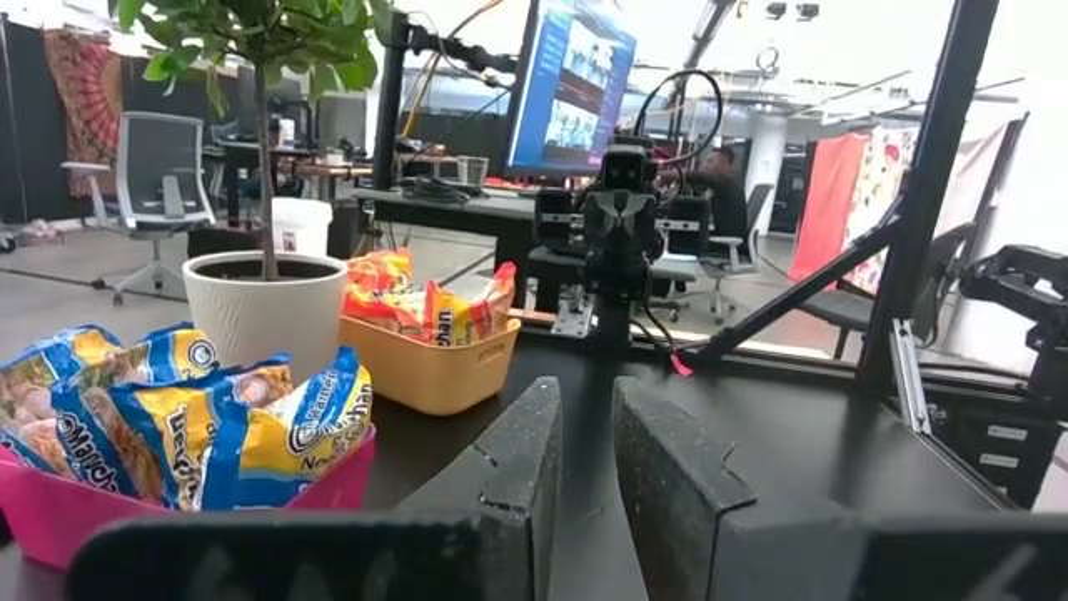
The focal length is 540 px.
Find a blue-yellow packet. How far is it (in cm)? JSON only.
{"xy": [297, 434], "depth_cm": 29.2}
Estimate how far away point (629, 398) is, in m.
0.10
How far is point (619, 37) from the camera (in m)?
1.36
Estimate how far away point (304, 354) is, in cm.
46.1
